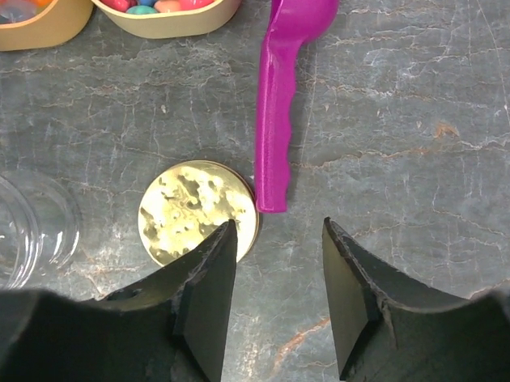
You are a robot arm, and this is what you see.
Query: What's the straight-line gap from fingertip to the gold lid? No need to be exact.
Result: 11 centimetres.
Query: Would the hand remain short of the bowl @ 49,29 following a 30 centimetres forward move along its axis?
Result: No.
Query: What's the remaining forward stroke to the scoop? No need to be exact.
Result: 13 centimetres.
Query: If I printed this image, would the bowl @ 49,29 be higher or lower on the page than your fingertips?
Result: Higher.
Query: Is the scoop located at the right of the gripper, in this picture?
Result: Yes.
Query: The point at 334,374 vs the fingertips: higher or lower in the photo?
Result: Lower.
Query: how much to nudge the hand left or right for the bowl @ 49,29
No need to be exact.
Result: Left by 14 centimetres.
